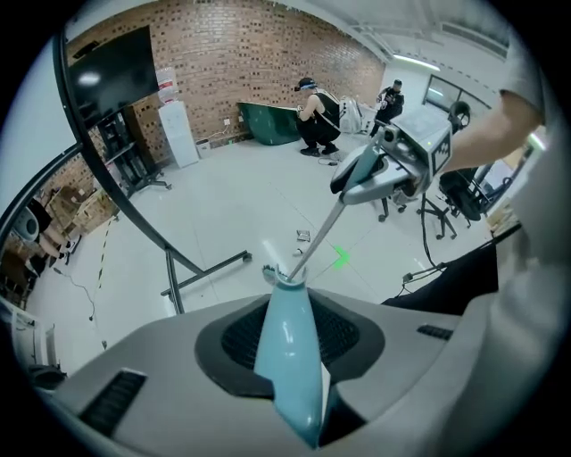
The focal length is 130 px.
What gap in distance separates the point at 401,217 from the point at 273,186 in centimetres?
132.2

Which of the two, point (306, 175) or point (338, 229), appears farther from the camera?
point (306, 175)

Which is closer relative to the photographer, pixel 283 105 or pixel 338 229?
pixel 338 229

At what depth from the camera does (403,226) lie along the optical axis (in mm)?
1024

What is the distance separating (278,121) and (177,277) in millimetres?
2090

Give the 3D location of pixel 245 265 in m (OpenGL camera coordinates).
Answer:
(-0.241, -0.237, -0.766)

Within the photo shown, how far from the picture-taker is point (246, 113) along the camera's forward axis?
1.442 m

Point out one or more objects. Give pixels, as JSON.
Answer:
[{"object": "pale-blue dustpan handle", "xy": [285, 375]}]

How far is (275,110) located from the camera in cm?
142.1

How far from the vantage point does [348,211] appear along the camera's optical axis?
3.568ft

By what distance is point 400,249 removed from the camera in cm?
87.4

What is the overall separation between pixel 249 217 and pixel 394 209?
1.417 m

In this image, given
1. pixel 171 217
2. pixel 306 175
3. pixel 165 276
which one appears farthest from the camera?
pixel 306 175

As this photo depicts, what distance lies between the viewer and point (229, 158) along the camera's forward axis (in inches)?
62.23

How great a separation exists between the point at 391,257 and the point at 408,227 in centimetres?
48.8

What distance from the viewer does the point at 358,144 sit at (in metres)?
2.332

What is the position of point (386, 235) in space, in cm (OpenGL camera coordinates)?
(83.3, -7.6, -95.4)

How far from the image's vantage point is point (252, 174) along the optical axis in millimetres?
1350
